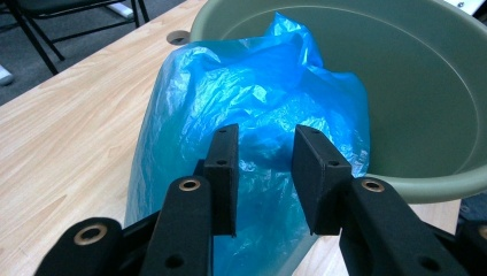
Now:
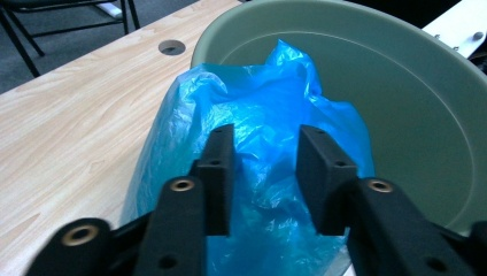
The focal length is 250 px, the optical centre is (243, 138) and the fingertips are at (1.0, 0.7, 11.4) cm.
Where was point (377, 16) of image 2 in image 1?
out of view
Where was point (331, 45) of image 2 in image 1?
[332, 17]
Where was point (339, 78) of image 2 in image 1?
[342, 51]
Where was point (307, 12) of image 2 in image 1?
out of view
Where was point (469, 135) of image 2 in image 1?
[475, 94]
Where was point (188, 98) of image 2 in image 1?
[183, 69]
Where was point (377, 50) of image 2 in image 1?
[379, 18]
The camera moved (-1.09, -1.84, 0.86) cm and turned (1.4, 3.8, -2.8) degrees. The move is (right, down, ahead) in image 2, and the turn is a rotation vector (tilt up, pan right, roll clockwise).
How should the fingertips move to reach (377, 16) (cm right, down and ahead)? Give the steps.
Match in image 1: out of view, so can't triangulate
Depth by eye ≈ 22.4 cm
Right of the camera = (x − centre x) × depth / focal length = (377 − 243) × 22.4 / 250 = 12.0 cm
Down from the camera = (y − centre y) × depth / focal length = (16 − 138) × 22.4 / 250 = -10.9 cm
Offset = (right, down, depth) − fingertips = (12.0, -10.9, 22.4) − (1.0, 0.7, 11.4) = (11.0, -11.6, 11.0) cm
Would the fingertips close on that exact spot? no
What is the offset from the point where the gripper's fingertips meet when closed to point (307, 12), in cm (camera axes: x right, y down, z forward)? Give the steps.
Match in image 1: out of view, so can't triangulate
Depth by eye ≈ 22.8 cm
Right of the camera = (x − centre x) × depth / focal length = (307 − 243) × 22.8 / 250 = 5.8 cm
Down from the camera = (y − centre y) × depth / focal length = (12 − 138) × 22.8 / 250 = -11.5 cm
Offset = (right, down, depth) − fingertips = (5.8, -11.5, 22.8) − (1.0, 0.7, 11.4) = (4.8, -12.2, 11.4) cm
Would the fingertips close on that exact spot? no
